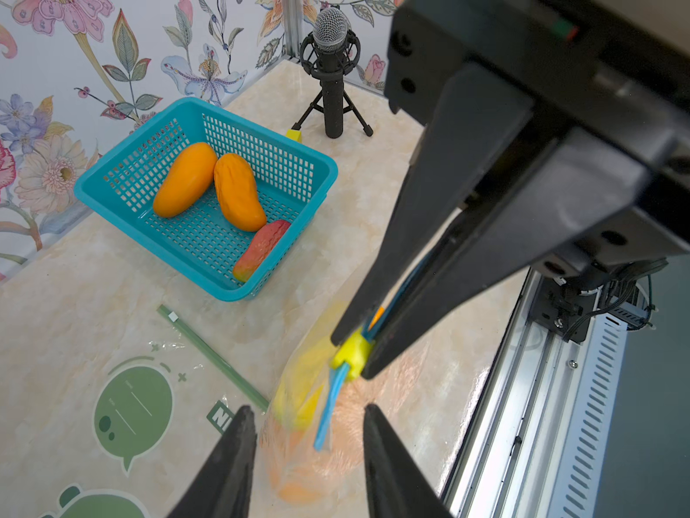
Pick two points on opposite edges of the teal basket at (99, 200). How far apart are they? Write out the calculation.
Actual size ≈ 26.3 cm
Edges: (155, 255), (250, 121)
Size in the image = √((250 - 155)² + (255 - 121)²) = 164 px
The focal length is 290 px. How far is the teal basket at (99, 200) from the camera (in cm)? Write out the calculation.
Depth = focal length × actual size / size in the image = 290 × 26.3 / 164 = 46.5 cm
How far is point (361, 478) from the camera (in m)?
0.349
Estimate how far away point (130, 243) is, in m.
0.523
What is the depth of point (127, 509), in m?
0.344
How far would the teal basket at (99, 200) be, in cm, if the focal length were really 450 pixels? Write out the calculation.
Depth = focal length × actual size / size in the image = 450 × 26.3 / 164 = 72.2 cm
